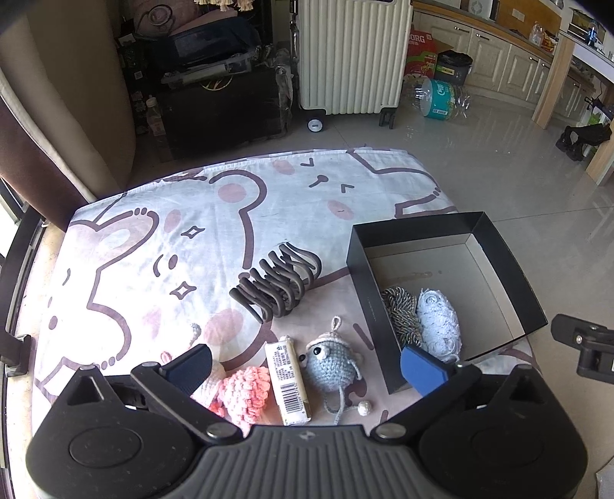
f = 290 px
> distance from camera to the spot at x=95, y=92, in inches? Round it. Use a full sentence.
The spot at x=95, y=92 appears at a camera distance of 17 inches.
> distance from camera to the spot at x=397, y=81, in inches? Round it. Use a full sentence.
The spot at x=397, y=81 appears at a camera distance of 30 inches.
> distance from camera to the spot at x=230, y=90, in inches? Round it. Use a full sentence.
The spot at x=230, y=90 appears at a camera distance of 26 inches.
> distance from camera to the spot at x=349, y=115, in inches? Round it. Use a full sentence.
The spot at x=349, y=115 appears at a camera distance of 37 inches.
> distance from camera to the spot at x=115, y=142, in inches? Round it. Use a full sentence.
The spot at x=115, y=142 appears at a camera distance of 22 inches.
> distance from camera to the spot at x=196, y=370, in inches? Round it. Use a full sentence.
The spot at x=196, y=370 appears at a camera distance of 4 inches.
